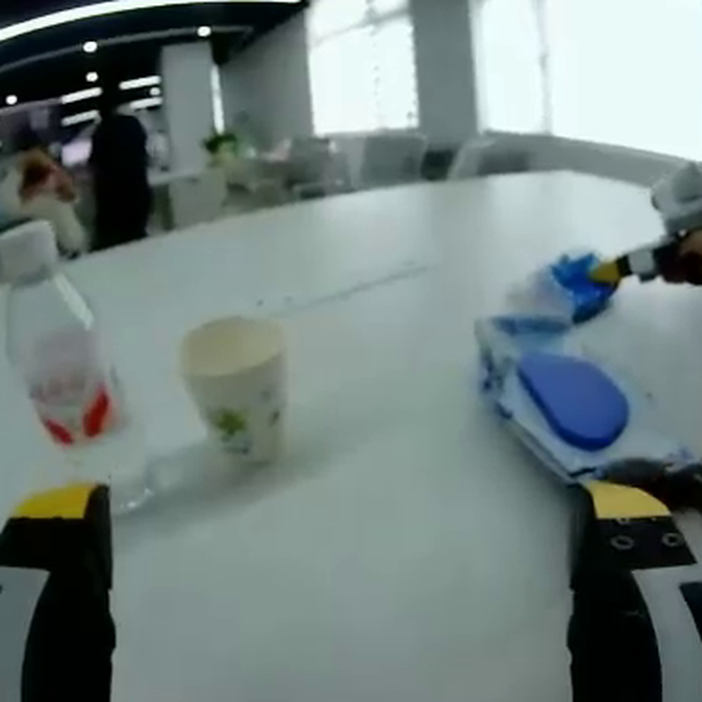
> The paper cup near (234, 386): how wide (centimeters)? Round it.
6 cm.
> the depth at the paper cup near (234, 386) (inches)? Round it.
8 in.
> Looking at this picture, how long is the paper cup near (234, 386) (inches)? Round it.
3 in.
